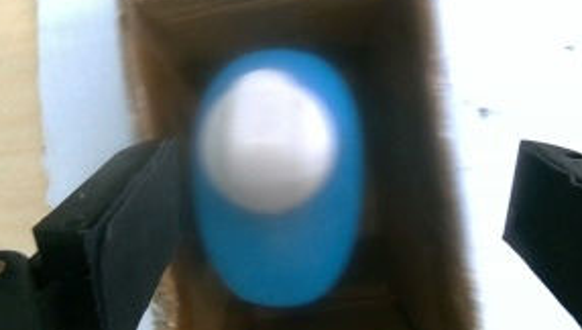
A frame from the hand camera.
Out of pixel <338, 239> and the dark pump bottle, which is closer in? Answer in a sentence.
I don't see any dark pump bottle in this image.

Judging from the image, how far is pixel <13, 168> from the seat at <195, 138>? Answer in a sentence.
I don't see any seat in this image.

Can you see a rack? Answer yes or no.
no

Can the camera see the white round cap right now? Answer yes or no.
yes

